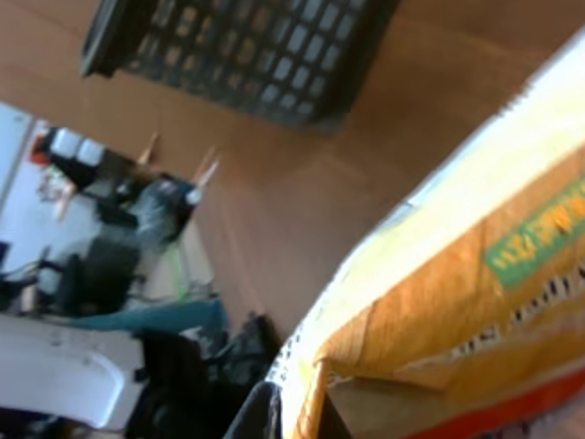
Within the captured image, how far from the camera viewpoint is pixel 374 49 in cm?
65.1

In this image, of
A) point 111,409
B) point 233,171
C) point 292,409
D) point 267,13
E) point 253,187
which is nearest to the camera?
point 292,409

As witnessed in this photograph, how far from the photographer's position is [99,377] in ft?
1.462

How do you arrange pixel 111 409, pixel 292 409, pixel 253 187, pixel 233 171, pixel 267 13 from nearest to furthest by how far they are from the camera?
pixel 292 409
pixel 111 409
pixel 267 13
pixel 253 187
pixel 233 171

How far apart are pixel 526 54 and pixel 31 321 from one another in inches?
17.24

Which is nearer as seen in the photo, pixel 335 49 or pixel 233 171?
pixel 335 49

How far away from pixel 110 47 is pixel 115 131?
0.433m

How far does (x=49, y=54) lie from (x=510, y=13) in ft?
2.184

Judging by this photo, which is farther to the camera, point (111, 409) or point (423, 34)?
point (423, 34)

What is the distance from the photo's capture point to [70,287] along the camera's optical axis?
3604 mm

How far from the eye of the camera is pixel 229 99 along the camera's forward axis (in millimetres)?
609

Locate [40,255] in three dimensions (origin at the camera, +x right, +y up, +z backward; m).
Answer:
(-1.781, -0.251, -4.085)

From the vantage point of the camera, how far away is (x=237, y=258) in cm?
79.8

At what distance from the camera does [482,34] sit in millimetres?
508

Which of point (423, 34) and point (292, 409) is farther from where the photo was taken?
point (423, 34)

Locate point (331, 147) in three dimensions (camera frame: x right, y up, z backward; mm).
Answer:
(46, 83, -674)

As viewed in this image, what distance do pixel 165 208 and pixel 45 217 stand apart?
3.232ft

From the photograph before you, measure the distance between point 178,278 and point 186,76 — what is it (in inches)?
118.07

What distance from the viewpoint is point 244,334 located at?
0.659 meters

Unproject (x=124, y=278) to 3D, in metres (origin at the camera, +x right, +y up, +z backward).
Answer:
(-1.118, -0.391, -3.863)

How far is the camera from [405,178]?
0.533m

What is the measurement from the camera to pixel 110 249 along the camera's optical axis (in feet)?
12.769

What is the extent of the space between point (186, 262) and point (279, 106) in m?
2.881
